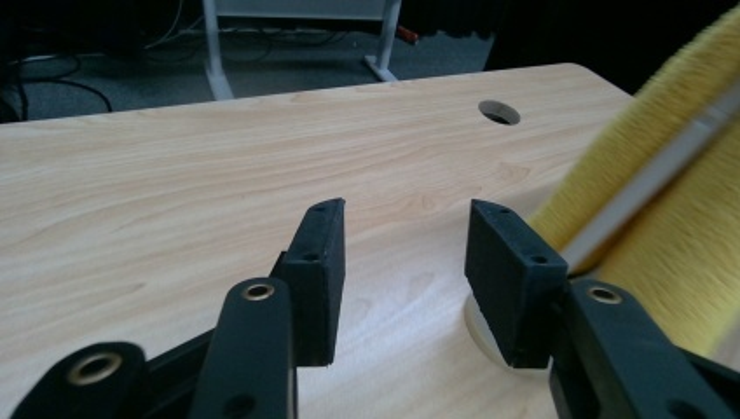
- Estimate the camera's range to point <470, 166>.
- Somewhere near 13.8 inches.
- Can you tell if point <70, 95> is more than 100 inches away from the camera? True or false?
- false
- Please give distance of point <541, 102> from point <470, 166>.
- Best guess: 7.7 inches.
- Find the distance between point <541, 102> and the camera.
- Depth: 18.5 inches.
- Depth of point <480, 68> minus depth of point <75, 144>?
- Point <480, 68> sits 71.8 inches further back.
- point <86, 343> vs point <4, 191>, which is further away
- It would be point <4, 191>.
